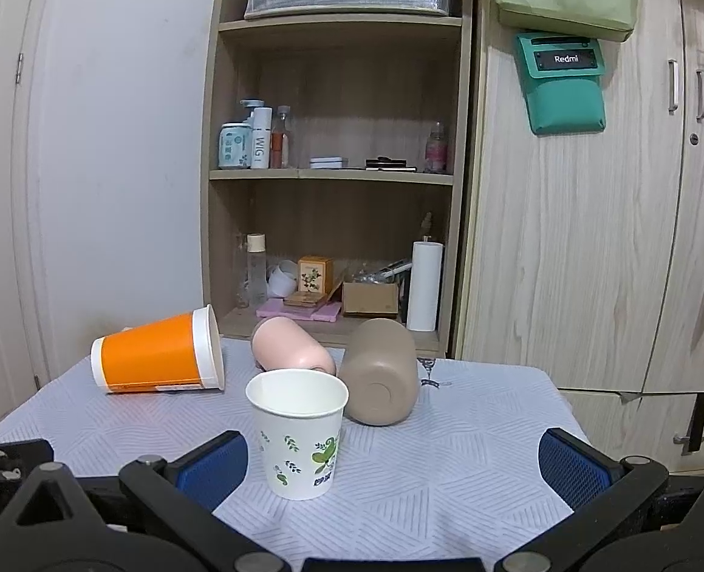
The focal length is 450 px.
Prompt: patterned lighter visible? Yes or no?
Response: No.

Prompt: For the brown cup and the point at (327, 263), whose distance to the camera is larger?
Response: The point at (327, 263).

Prompt: dist the pink cup at pixel (290, 343) to the point at (440, 229) (centimeters)? A rough figure will do.
Response: 62 centimeters.

Prompt: Where in the image do you see a white paper cup, and how far from the camera (in centimeters)?
Response: (299, 432), 29 centimeters

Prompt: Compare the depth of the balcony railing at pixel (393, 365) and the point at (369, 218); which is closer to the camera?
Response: Not in the image.

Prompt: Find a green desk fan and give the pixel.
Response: Not in this picture.

